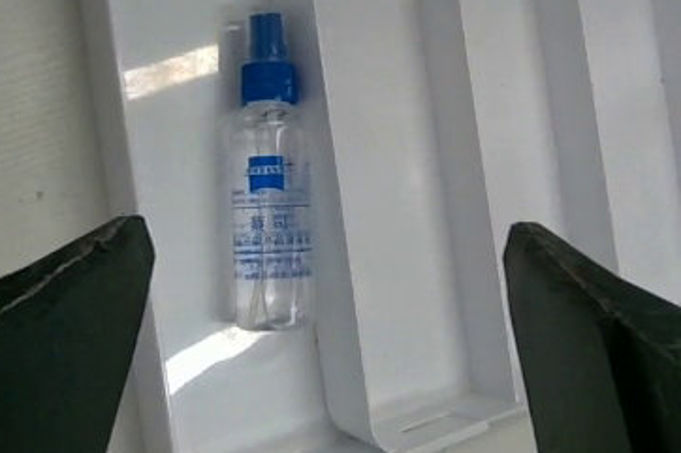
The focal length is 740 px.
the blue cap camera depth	0.296 meters.
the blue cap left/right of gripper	Left.
